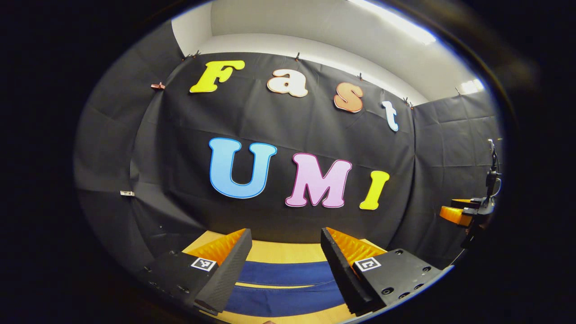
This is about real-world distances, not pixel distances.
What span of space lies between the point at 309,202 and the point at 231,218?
16.06 inches

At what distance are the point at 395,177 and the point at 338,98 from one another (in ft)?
2.23

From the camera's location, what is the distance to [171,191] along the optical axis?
1.878ft

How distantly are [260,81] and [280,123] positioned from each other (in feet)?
0.96

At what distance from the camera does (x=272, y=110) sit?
64.0 centimetres

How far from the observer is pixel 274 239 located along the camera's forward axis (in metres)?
0.70

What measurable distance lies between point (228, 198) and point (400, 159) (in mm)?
1077

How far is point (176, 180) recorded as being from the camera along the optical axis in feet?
1.90

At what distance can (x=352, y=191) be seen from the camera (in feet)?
2.36

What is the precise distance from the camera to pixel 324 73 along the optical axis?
68.4 cm

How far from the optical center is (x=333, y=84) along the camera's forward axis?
27.16 inches

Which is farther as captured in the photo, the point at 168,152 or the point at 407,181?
the point at 407,181

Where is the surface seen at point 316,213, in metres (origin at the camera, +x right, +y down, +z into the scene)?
(0.152, 0.289, 0.707)

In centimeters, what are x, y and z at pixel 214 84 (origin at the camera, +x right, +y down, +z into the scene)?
(-39.7, -49.5, 59.3)

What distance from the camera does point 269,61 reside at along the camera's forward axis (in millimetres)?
633

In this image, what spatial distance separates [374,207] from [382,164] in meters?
0.30

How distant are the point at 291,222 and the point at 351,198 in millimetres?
356

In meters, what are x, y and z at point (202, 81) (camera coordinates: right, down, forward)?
(-0.481, -0.534, 0.580)

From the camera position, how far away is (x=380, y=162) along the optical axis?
0.73 meters
